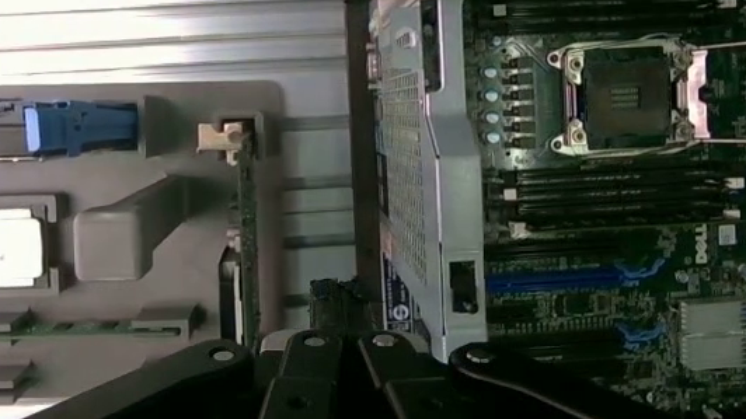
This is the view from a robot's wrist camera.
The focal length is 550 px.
> Width across the processor chip located at (x=626, y=87), please. Use mm. Number only.
58
> How far is the processor chip located at (x=626, y=87) from me, looking through this camera, in mm? Number only.
356
